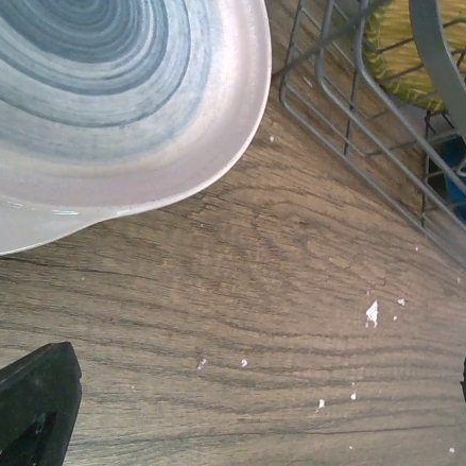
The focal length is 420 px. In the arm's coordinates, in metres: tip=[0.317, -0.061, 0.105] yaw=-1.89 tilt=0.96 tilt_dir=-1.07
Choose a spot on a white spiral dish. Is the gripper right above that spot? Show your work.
White spiral dish: at (63, 85)
Going straight down, the gripper lands at: (100, 340)
Error right in the picture ~ -0.027 m
Error up in the picture ~ 0.093 m
Picture right, in the arm's axes = (cos(yaw), sin(yaw)) = (cos(-1.89), sin(-1.89)) = (-0.314, -0.949)
Picture up, in the arm's axes = (-sin(yaw), cos(yaw)) = (0.949, -0.314)
Move = error right * picture right + error up * picture up = -0.027 * (-0.314, -0.949) + 0.093 * (0.949, -0.314) = (0.097, -0.004) m
New position = tip + move = (0.317, -0.061) + (0.097, -0.004) = (0.414, -0.065) m
Distance to move = sqrt(0.097**2 + (-0.004)**2) = 0.097 m
Lined up (within 0.02 m)? 0.097 >= 0.02, so no
